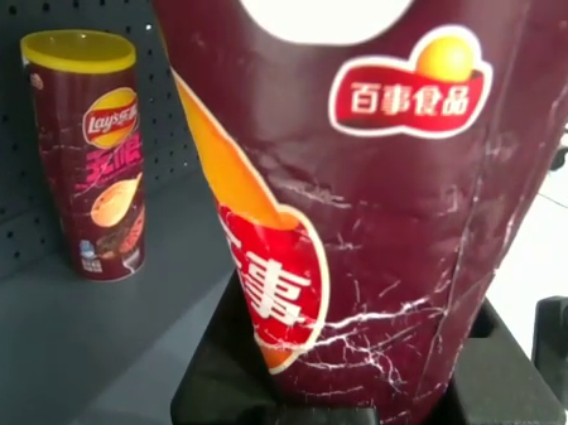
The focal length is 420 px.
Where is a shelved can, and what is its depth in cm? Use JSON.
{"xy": [77, 61], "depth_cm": 27.1}
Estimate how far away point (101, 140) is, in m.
0.308
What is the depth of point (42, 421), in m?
0.277
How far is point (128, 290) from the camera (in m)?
0.378
